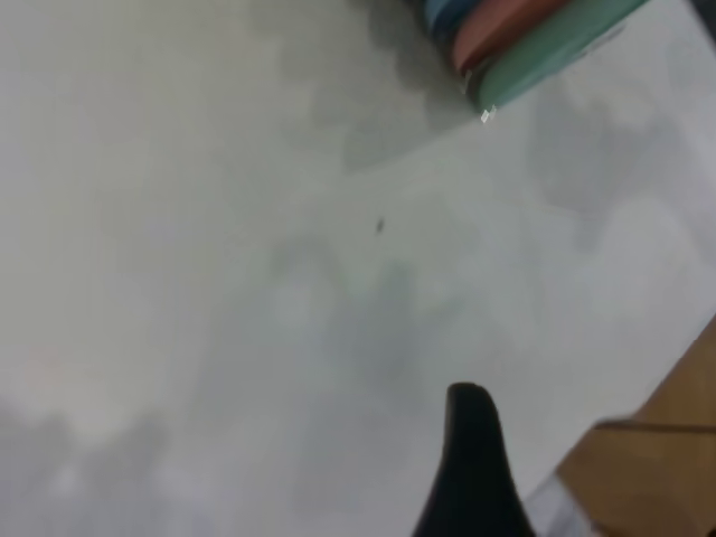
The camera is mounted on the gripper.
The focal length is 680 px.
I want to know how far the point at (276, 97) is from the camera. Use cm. 48.3 cm
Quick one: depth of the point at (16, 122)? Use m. 0.394 m
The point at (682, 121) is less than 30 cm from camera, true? No
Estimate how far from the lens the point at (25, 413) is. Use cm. 36.8 cm
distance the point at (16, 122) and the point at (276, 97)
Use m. 0.167 m
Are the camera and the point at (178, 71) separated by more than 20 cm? Yes
